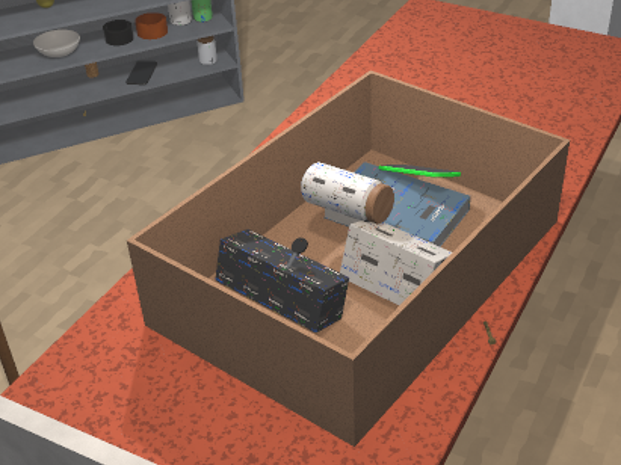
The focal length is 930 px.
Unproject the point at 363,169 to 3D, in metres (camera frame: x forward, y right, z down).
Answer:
(1.690, 0.096, -0.114)

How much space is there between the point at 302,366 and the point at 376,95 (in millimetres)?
663

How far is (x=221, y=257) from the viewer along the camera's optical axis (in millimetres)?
1467

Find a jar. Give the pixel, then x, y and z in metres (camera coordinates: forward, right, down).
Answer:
(348, 194), at (1.449, 0.059, -0.060)

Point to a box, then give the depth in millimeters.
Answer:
[278, 286], 1409 millimeters

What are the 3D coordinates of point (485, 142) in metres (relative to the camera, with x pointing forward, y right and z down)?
(1.606, 0.305, -0.156)

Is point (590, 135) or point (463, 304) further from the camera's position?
point (590, 135)

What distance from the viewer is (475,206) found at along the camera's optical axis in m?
1.645

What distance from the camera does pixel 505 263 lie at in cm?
146.7

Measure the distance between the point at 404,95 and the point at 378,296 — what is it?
15.92 inches

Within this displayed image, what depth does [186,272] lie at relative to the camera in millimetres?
1284

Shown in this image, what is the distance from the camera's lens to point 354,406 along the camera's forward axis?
3.932 ft

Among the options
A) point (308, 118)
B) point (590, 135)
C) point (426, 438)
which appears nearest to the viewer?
point (426, 438)

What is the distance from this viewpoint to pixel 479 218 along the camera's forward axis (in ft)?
5.308

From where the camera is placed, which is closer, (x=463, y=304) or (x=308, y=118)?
(x=463, y=304)

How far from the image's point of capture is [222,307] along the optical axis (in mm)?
1272

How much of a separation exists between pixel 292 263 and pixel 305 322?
9.0cm

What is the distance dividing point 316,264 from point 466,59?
84.4 cm

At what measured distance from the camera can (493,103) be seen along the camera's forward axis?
1.918 meters
